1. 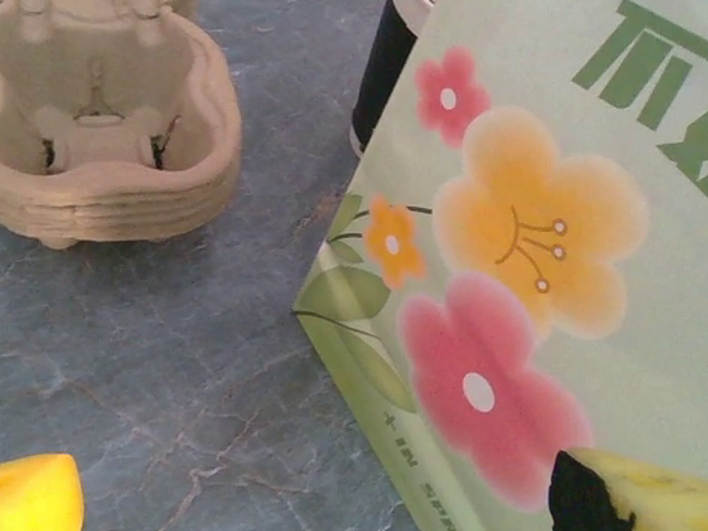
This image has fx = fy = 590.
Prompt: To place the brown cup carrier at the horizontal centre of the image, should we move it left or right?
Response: Right.

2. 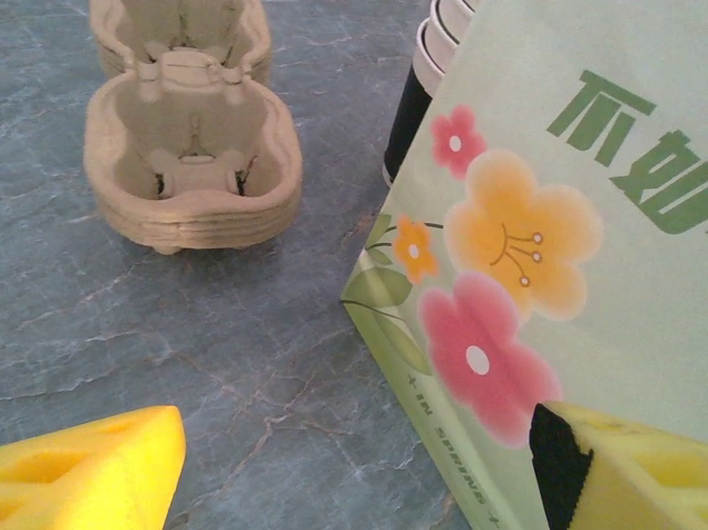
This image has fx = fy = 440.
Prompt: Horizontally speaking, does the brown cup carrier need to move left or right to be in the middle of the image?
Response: Right.

